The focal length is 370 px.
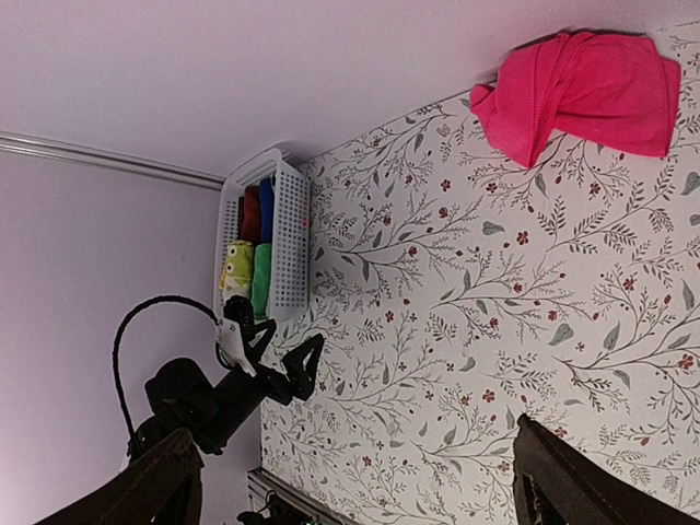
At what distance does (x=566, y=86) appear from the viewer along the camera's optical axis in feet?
1.131

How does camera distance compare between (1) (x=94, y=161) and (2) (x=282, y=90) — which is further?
(1) (x=94, y=161)

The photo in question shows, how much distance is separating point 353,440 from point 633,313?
0.473m

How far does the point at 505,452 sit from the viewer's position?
394 millimetres

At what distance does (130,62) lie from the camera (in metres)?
0.405

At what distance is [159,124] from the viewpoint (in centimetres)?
58.4

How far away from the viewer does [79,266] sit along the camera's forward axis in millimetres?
631

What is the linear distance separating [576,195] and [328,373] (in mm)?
495

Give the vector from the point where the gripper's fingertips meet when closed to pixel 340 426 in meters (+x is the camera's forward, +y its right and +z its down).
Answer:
(0.520, -0.021, 0.240)

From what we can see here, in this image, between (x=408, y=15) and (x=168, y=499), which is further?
(x=408, y=15)

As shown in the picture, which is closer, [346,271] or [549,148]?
[549,148]

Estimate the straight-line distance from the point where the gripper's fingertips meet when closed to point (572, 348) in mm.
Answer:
364

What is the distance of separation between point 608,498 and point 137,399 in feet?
2.810

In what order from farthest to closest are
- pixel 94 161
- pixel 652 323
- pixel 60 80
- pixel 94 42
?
1. pixel 94 161
2. pixel 60 80
3. pixel 94 42
4. pixel 652 323

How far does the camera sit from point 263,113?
57.4 cm

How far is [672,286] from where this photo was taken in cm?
28.2

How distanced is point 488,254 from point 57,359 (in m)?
0.807

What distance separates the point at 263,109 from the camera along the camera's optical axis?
56.6cm

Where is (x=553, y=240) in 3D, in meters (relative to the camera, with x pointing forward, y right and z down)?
(0.390, 0.235, -0.023)

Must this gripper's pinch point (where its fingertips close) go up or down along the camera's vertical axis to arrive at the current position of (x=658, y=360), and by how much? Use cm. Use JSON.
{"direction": "down", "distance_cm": 5.1}

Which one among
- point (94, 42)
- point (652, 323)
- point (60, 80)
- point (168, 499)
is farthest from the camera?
point (60, 80)

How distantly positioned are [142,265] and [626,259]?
2.804 feet

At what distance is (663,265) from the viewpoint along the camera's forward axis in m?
0.291

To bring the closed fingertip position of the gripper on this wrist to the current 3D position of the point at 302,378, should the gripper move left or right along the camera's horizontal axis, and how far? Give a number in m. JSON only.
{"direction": "left", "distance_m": 0.062}

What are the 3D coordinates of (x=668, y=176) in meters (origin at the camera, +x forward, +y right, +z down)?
(0.290, 0.337, -0.089)

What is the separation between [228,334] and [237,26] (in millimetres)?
368

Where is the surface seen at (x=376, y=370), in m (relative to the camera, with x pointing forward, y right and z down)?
(0.568, 0.039, 0.173)
